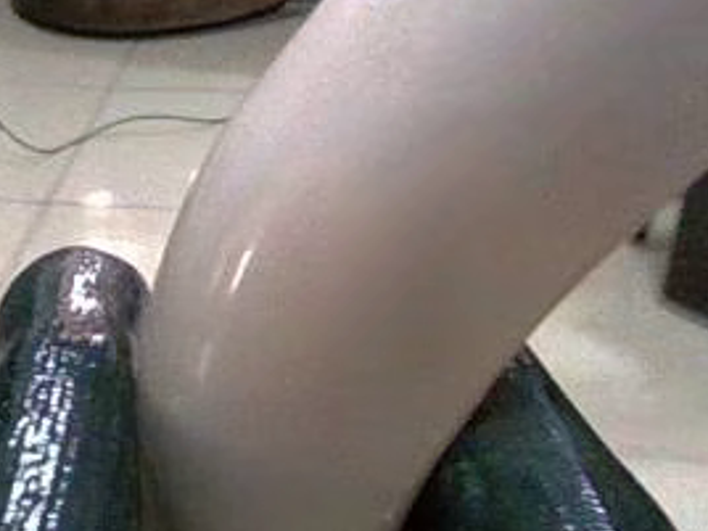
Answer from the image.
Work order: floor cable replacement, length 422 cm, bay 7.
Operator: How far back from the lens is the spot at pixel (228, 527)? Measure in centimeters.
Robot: around 7.0 centimeters
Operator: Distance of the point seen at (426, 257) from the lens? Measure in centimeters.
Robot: around 6.1 centimeters
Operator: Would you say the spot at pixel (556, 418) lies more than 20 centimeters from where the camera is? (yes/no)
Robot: no
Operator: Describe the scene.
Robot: A large, smooth, pale greyish curved object fills the middle of the view, with shiny dark textured shapes on either side of its lower part. Behind it is a glossy, light tiled floor with a thin cable, part of a brown rounded object at the top left and a dark object at the right edge.
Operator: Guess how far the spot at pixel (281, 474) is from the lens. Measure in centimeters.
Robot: around 6.7 centimeters
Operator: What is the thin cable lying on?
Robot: The thin cable is lying on the light tiled floor.
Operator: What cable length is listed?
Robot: 422 cm
